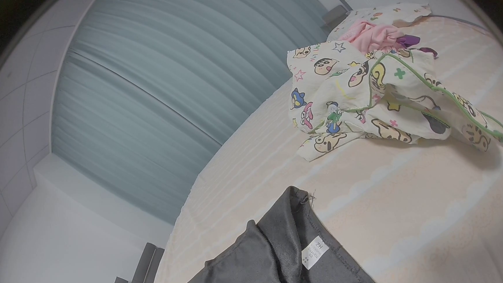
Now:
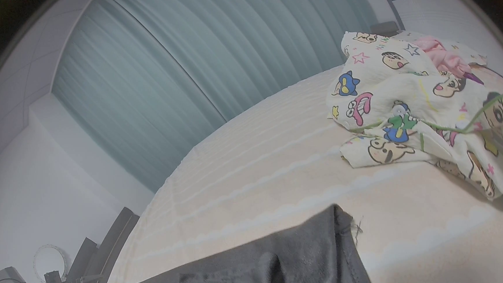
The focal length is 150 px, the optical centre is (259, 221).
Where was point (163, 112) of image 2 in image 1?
[163, 149]
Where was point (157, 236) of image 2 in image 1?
[187, 252]
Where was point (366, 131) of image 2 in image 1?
[316, 131]
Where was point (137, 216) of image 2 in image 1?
[161, 248]
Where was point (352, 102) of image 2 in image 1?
[303, 112]
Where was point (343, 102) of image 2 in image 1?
[298, 113]
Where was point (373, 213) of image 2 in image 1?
[321, 186]
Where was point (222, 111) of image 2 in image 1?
[215, 136]
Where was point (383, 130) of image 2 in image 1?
[326, 126]
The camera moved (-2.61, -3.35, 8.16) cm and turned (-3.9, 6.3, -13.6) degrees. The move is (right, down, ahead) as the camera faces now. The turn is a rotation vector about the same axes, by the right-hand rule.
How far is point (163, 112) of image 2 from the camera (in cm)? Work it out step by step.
In image 1: (163, 149)
Lens distortion: too large to triangulate
Estimated depth: about 117.1 cm
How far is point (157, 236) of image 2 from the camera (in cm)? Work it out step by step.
In image 1: (187, 252)
Lens distortion: too large to triangulate
Estimated depth: about 35.9 cm
